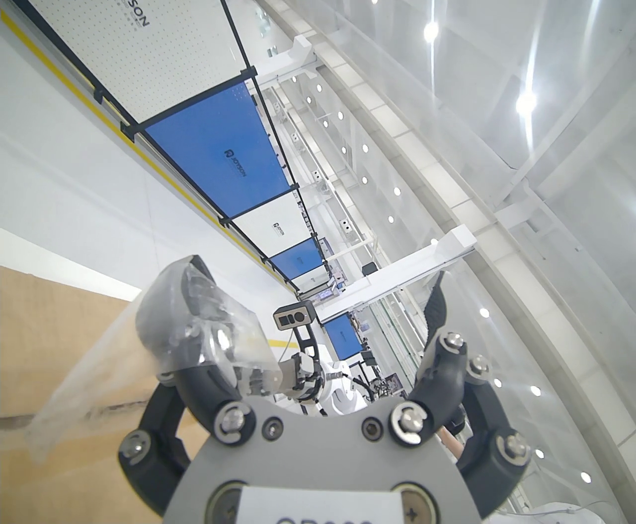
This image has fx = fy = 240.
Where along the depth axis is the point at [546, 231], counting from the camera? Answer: 6695 millimetres
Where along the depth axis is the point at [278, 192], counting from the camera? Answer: 3167 millimetres
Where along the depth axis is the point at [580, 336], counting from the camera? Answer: 6117 millimetres
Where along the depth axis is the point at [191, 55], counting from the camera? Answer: 1611 millimetres
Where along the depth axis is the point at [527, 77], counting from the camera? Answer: 5310 millimetres
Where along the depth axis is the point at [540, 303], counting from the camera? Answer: 6549 millimetres
